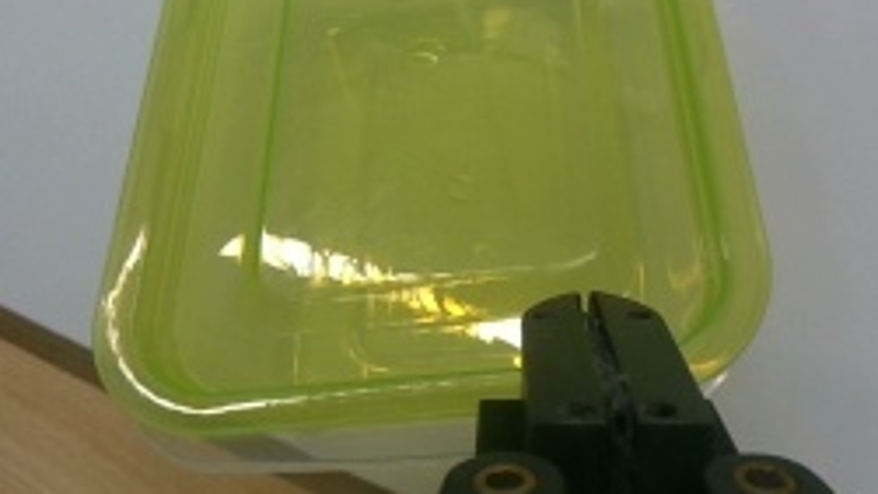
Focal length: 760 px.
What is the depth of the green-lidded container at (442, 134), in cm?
19.0
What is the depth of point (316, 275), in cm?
19.0
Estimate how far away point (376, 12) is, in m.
0.227
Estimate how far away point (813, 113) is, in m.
0.197
